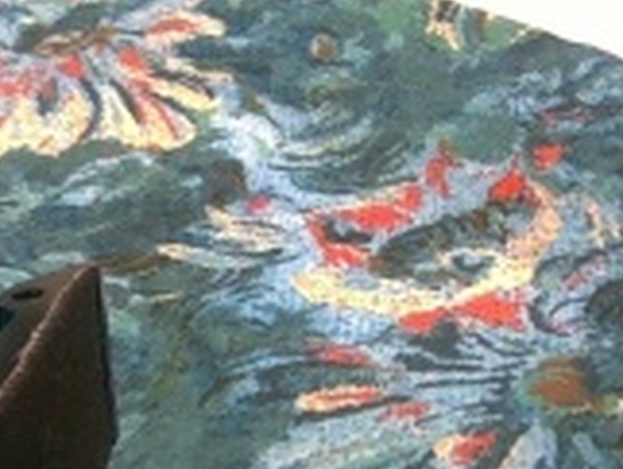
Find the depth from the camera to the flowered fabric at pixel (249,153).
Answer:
Close to 0.219m.
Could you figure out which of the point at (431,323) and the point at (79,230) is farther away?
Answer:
That would be the point at (79,230).
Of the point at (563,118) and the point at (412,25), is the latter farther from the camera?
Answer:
yes
